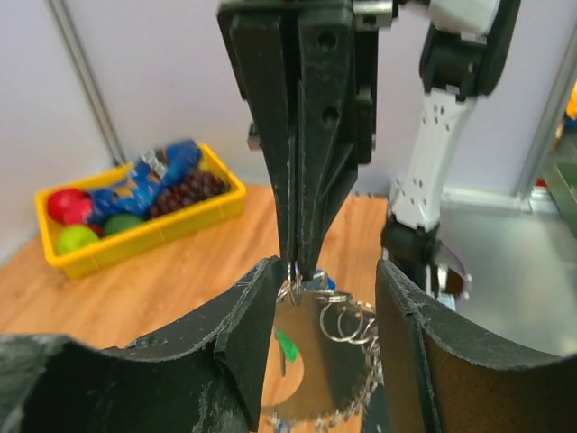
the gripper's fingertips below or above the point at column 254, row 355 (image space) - Above.
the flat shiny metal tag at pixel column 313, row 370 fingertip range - 8.5 centimeters.
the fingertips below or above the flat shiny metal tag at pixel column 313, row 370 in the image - Above.
